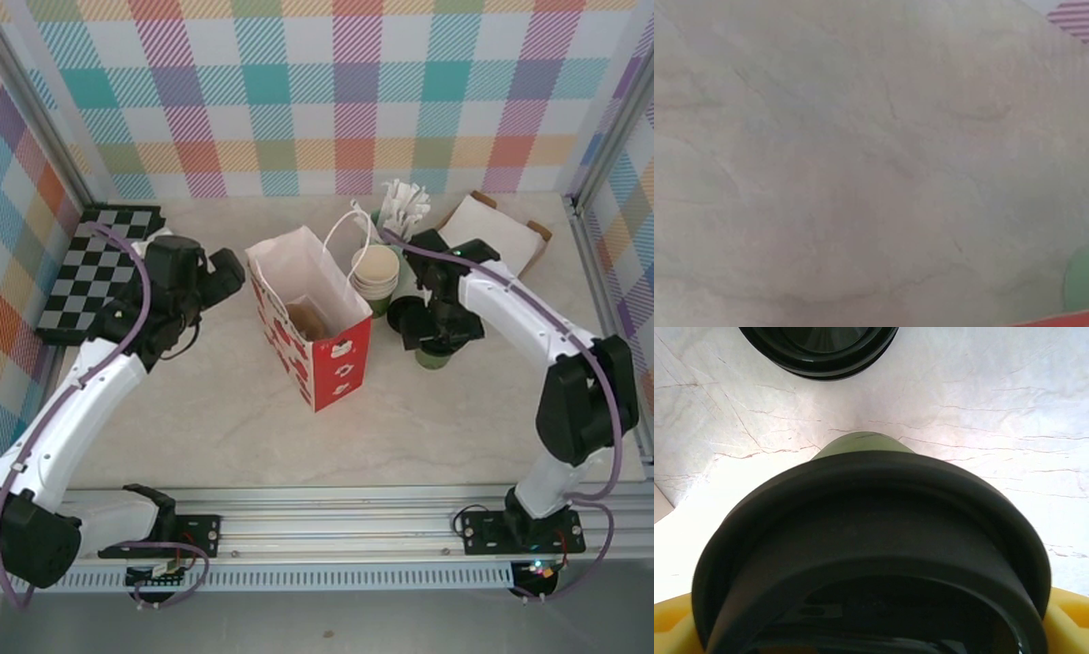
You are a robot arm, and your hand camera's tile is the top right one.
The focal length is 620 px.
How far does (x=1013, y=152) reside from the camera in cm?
49.6

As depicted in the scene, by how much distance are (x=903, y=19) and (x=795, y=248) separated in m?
0.22

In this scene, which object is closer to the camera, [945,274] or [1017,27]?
[945,274]

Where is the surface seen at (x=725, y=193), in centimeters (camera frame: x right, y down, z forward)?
(-8.8, 1.8, 36.5)

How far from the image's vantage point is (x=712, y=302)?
1.104 ft

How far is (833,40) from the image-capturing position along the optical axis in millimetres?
451

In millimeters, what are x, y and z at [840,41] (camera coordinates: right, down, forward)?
(-23, -89, 454)

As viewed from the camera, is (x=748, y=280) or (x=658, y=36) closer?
(x=748, y=280)

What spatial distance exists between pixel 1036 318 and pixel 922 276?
96mm

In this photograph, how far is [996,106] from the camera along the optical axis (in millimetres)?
505

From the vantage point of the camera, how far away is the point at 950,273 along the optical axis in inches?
16.66

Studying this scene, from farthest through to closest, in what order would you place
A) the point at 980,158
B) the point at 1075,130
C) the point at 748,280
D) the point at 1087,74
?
the point at 1087,74 → the point at 1075,130 → the point at 980,158 → the point at 748,280

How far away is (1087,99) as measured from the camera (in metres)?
0.57

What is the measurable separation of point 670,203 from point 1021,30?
0.35m

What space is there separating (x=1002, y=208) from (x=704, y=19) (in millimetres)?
253

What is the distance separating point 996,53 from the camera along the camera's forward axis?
0.53 meters

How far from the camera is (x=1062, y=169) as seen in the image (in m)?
0.52

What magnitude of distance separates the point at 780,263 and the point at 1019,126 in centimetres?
24.3

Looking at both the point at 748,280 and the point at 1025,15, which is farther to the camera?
the point at 1025,15

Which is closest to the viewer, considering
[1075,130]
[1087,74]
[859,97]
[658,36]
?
[658,36]

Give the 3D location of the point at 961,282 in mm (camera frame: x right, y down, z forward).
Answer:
(61, 81, 425)

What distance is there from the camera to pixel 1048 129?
1.724 ft

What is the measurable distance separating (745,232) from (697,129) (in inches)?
2.80
